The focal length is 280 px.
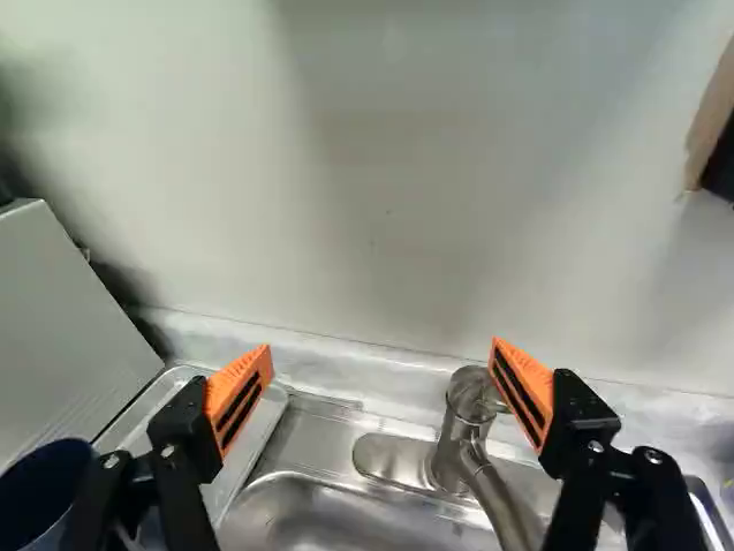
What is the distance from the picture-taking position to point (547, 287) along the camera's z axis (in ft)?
0.933

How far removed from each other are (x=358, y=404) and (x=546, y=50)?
453 mm

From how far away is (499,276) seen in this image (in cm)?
29.2

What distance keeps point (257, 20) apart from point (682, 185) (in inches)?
14.21

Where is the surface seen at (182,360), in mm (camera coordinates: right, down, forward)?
(-339, 157, 511)

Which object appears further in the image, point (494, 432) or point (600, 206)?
point (494, 432)

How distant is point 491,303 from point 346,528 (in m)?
0.322

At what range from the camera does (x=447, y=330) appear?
13.93 inches

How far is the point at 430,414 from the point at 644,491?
0.347m

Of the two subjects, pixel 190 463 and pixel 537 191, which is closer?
pixel 190 463

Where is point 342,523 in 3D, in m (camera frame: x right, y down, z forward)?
(-0.030, 0.303, 0.322)

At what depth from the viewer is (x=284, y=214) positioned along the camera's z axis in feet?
1.055

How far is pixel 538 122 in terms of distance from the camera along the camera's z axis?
211mm

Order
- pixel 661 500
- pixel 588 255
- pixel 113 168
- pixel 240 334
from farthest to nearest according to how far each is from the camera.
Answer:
pixel 240 334, pixel 113 168, pixel 588 255, pixel 661 500

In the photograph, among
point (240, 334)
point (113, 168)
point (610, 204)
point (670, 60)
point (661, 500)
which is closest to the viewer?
point (661, 500)

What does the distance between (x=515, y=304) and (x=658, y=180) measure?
16.0cm

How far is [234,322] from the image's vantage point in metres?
0.464

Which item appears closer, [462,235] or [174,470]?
[174,470]

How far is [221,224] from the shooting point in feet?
1.163

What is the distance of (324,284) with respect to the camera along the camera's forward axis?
0.365 metres

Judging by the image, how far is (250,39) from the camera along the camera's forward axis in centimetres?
23.4

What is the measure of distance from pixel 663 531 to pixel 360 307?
31.9 centimetres

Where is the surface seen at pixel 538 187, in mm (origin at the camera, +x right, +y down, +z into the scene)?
(148, -76, 235)
